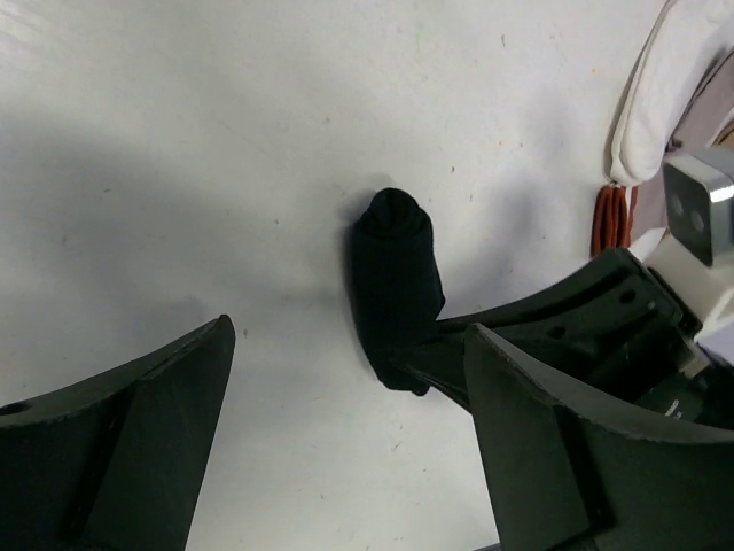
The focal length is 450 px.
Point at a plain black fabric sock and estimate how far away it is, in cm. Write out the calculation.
Pixel: (396, 289)
Opposite edges: (351, 298), (441, 287)
Size in the image = √((441 - 351)² + (298 - 287)²) = 91 px
Physical size ≈ 4.6 cm
Distance from the camera = focal length × physical size / size in the image = 450 × 4.6 / 91 = 22.7 cm
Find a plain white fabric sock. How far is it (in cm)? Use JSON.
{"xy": [692, 33], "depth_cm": 38.3}
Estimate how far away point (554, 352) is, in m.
0.21
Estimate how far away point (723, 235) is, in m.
0.18
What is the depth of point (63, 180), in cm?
14.0
